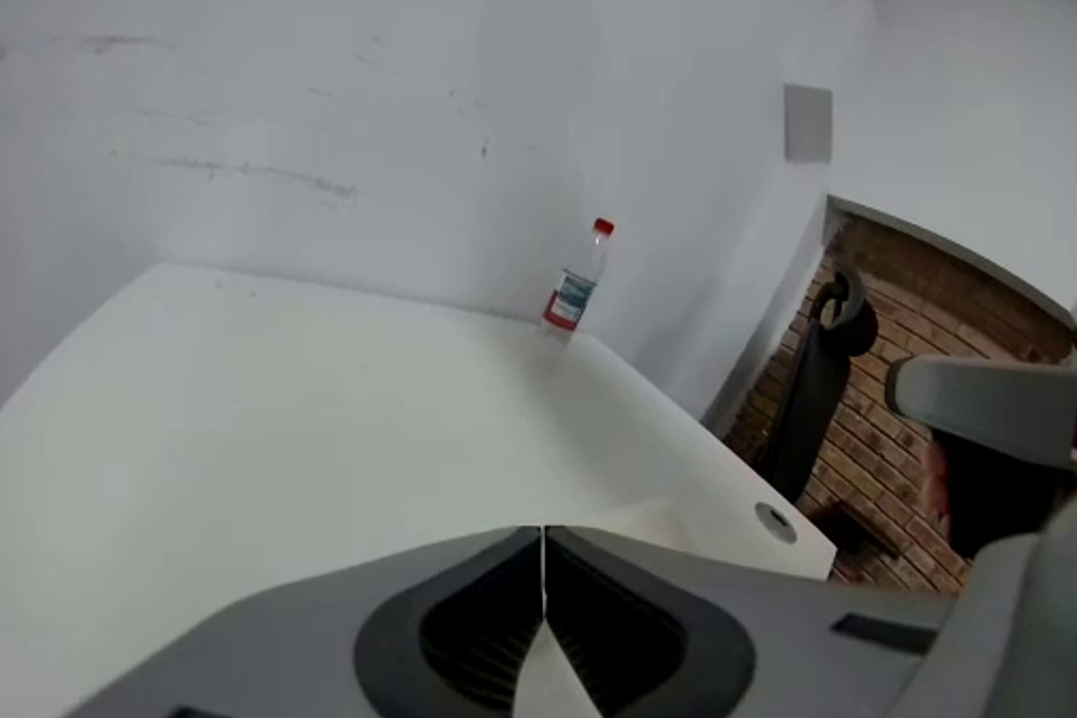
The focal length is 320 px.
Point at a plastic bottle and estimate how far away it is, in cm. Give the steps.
Location: (580, 276)
Endpoints: (556, 327), (606, 221)
Apparent size = sqrt((606 - 556)**2 + (327 - 221)**2) = 117 px
Real size ~ 19.8 cm
Depth = focal length * real size / apparent size = 320 * 19.8 / 117 = 54.2 cm
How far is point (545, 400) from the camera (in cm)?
39.1
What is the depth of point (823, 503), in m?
0.78
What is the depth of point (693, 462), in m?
0.39
